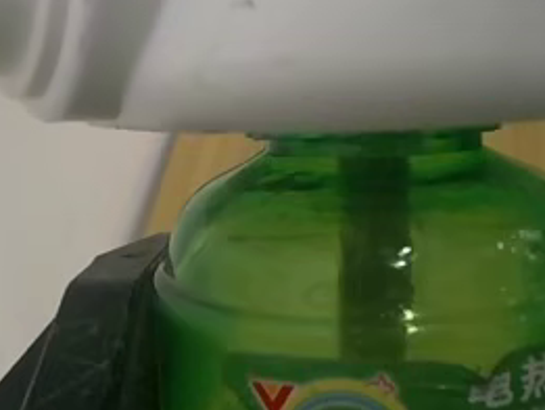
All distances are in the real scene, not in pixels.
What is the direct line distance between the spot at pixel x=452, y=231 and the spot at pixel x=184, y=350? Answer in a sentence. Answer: The Euclidean distance from the spot at pixel x=452, y=231 to the spot at pixel x=184, y=350 measures 1.0 inches.
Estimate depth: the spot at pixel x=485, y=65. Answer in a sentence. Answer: The spot at pixel x=485, y=65 lies at roughly 2.1 inches from the camera.
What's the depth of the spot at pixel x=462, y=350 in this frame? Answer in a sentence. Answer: Along the camera's viewing axis, the spot at pixel x=462, y=350 is 2.5 inches out.
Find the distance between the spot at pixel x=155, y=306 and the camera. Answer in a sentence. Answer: Relative to the camera, the spot at pixel x=155, y=306 sits at a depth of 3.1 inches.
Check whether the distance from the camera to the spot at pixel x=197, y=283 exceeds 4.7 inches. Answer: nope
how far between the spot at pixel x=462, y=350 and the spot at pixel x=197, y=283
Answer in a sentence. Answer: The spot at pixel x=462, y=350 and the spot at pixel x=197, y=283 sit about 0.9 inches from each other.
